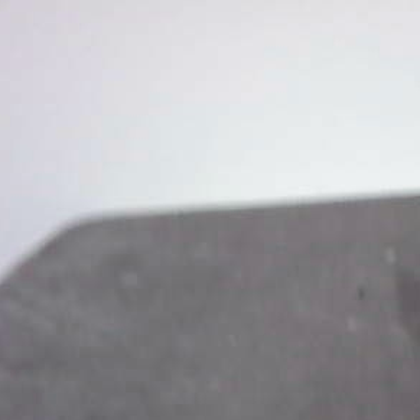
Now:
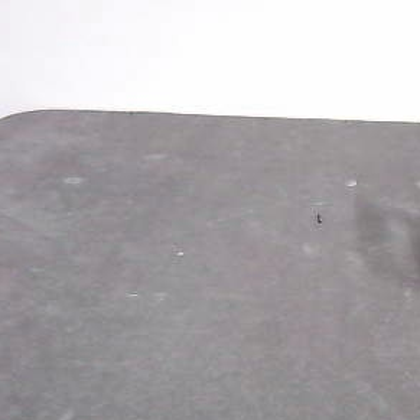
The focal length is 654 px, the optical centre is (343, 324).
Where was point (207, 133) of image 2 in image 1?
[250, 222]
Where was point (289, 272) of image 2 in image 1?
[335, 348]
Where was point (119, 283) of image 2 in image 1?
[176, 374]
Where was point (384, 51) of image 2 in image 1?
[411, 129]
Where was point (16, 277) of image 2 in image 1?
[82, 377]
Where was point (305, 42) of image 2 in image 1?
[335, 129]
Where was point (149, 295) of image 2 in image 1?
[205, 382]
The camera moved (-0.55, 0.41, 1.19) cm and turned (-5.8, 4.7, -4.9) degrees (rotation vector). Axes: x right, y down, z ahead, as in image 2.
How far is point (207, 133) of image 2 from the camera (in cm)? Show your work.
Same point in image 1: (250, 222)
Lens distortion: small
Without the rotation = (250, 222) rotated by (5.8, -4.7, 4.9) degrees = (204, 141)
Parallax in y = 141 − 133 = 8 px, too small to triangulate
Depth by eye ≈ 65.8 cm
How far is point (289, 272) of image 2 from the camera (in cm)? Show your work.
Same point in image 1: (335, 348)
Lens distortion: small
Without the rotation = (335, 348) rotated by (5.8, -4.7, 4.9) degrees = (282, 279)
Parallax in x = 282 − 289 = -7 px, too small to triangulate
Depth by eye ≈ 42.8 cm
